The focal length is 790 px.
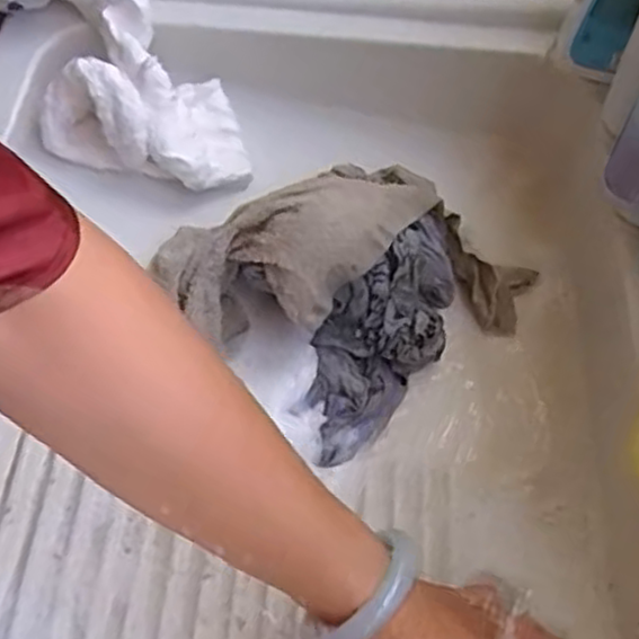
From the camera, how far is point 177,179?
647 millimetres

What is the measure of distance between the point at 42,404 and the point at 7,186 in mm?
93

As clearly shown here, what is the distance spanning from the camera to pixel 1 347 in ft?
1.096

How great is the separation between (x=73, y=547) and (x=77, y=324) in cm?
22.5

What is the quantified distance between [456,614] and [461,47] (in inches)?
19.76

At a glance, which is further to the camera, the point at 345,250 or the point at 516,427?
the point at 516,427

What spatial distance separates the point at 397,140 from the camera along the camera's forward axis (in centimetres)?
74.6

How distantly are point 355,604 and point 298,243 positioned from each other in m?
0.249

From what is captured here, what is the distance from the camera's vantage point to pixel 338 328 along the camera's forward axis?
59.8 centimetres

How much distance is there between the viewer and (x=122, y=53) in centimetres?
61.8

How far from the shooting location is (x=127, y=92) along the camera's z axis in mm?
610

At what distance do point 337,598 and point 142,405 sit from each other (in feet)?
0.404

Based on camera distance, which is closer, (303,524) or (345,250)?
(303,524)

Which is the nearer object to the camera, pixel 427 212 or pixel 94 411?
pixel 94 411

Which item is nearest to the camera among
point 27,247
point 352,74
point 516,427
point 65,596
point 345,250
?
point 27,247

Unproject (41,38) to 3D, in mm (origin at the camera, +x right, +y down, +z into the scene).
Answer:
(-232, -237, 688)

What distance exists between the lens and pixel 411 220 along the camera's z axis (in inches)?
22.84

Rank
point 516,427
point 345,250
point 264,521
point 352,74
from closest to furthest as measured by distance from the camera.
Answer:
point 264,521
point 345,250
point 516,427
point 352,74

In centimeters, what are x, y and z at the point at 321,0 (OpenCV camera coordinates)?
(0.2, -28.6, 70.2)

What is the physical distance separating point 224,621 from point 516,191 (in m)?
0.448

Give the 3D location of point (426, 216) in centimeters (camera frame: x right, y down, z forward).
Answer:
(8.3, -8.0, 60.7)

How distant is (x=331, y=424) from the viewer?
57.6 centimetres

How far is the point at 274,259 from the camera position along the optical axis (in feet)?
1.792
